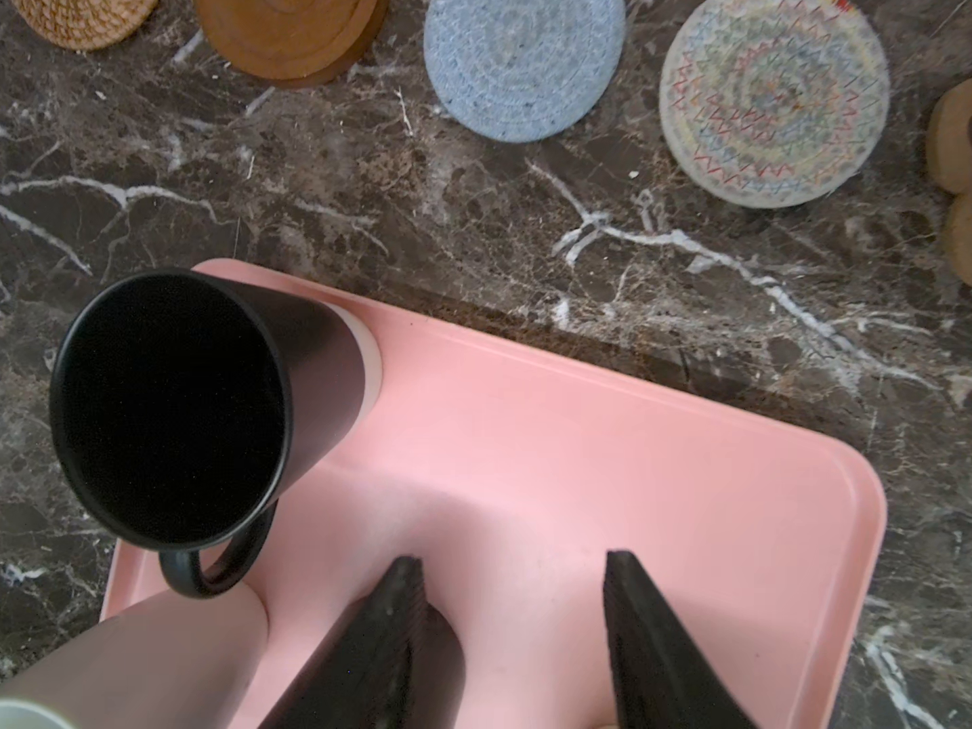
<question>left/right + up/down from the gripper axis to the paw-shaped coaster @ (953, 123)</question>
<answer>Right 210 mm; up 68 mm</answer>
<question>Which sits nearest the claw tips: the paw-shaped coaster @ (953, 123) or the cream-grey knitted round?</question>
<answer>The cream-grey knitted round</answer>
